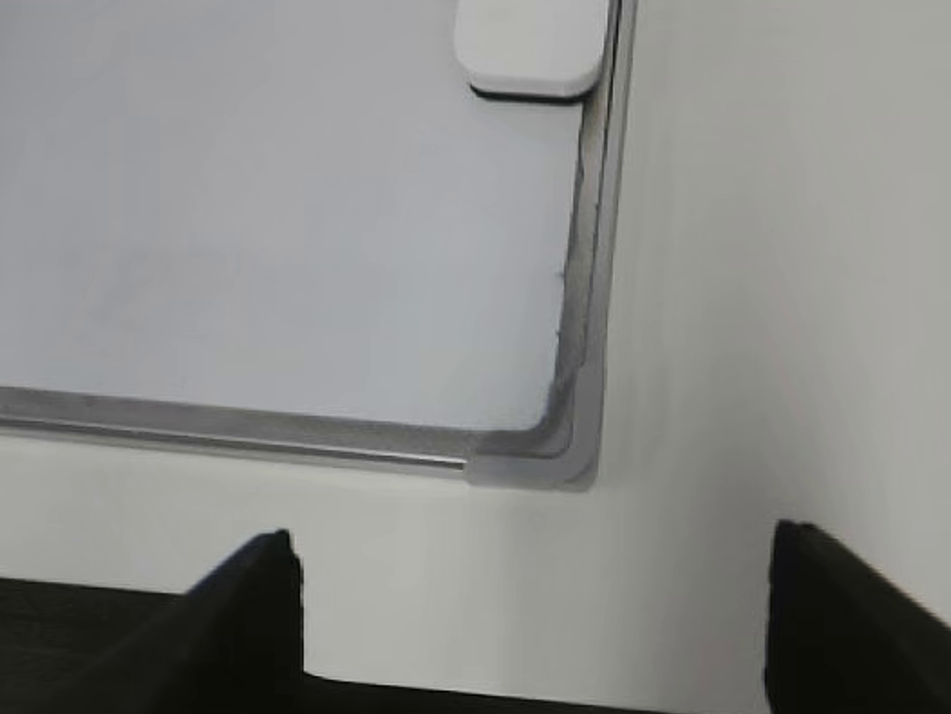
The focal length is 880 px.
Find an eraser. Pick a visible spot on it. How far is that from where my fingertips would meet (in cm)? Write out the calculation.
Where the fingertips would meet: pixel (530, 587), depth ≈ 12.1 cm
Eraser: pixel (530, 46), depth ≈ 38.3 cm
Ahead = object depth - fingertip depth = 38.3 - 12.1 = 26.2 cm
Right of the fingertips ≈ -0.3 cm
Down from the fingertips ≈ -17.8 cm
Distance = sqrt(ahead^2 + right^2 + down^2) = sqrt(26.2^2 + (-0.3)^2 + (-17.8)^2) = 31.7 cm
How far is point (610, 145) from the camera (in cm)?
36.7
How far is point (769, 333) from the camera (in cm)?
34.5
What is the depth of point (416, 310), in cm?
35.4
